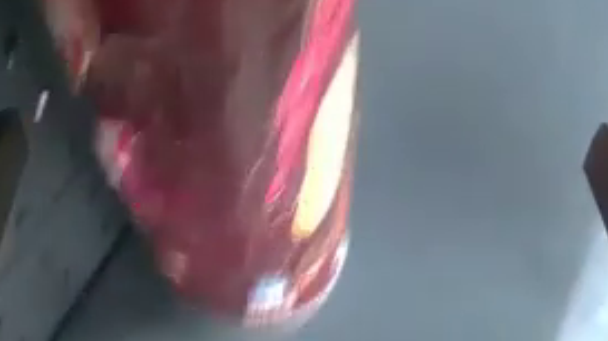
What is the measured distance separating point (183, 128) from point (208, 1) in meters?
0.033

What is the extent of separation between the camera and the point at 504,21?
324mm

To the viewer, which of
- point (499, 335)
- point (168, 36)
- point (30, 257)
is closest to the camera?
point (168, 36)

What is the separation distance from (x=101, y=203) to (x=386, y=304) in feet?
0.336

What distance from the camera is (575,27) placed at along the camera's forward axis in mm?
327

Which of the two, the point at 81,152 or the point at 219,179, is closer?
the point at 219,179

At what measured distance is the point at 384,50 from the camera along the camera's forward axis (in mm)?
309

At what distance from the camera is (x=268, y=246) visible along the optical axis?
0.573 feet

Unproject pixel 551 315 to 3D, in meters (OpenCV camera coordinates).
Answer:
(0.085, 0.050, 0.258)

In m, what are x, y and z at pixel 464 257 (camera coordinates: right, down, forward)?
(0.057, 0.031, 0.266)

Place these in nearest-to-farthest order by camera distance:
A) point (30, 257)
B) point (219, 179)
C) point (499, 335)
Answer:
point (219, 179) → point (30, 257) → point (499, 335)

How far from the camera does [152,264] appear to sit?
252 mm

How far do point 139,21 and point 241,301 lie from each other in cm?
11.5

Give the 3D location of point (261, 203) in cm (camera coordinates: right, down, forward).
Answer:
(-0.9, 0.7, 15.5)

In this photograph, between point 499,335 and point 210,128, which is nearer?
point 210,128

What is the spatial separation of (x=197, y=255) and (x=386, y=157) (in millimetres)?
125

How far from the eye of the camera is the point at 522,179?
285 mm

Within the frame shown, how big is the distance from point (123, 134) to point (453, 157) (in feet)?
0.587

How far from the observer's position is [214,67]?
110 millimetres

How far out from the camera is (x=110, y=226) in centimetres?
24.1

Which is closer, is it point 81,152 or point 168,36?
point 168,36

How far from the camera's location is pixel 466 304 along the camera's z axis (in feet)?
0.842
